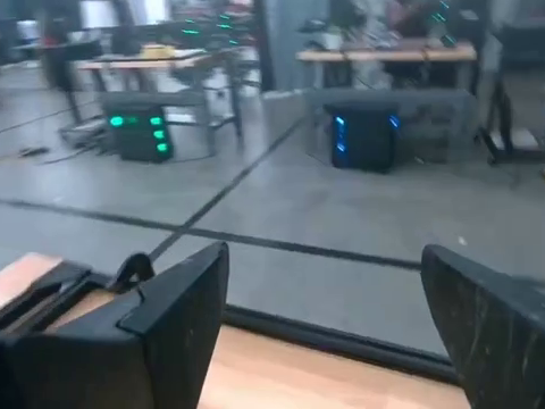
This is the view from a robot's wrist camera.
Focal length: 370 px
Measured from the camera, point (327,293) is 164 cm away.
Point (502,27) is at a depth of 221 cm.
Of point (469,255) and point (411,367), the one sitting further away is point (469,255).
The scene depth at point (392,189) is 245 cm.
As far as I can tell, point (87,249) is 232 cm from the camera.
